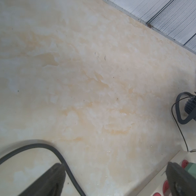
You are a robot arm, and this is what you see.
[request] What depth would a depth sensor at the camera report for the point at (130, 28)?
[A] 14.3 inches [B] 22.1 inches
[reply] A
[request] Tell me the distance from the viewpoint to the point at (152, 76).
[A] 6.5 inches [B] 9.4 inches [C] 13.6 inches
[reply] C
[request] Depth estimate for the point at (109, 57), please.
[A] 26.1 inches [B] 2.5 inches [C] 5.5 inches [D] 11.9 inches
[reply] D
[request] The point at (89, 81) — depth?
[A] 21.9 inches [B] 10.5 inches
[reply] B
[request] Depth to the point at (12, 130), please.
[A] 3.6 inches [B] 7.8 inches [C] 1.6 inches
[reply] B
[request] Compute the depth of the point at (77, 92) in camera coordinates.
[A] 5.5 inches [B] 9.8 inches [C] 3.0 inches
[reply] B
[request] What's the depth of the point at (184, 52) in this frame?
[A] 18.1 inches [B] 30.3 inches
[reply] A
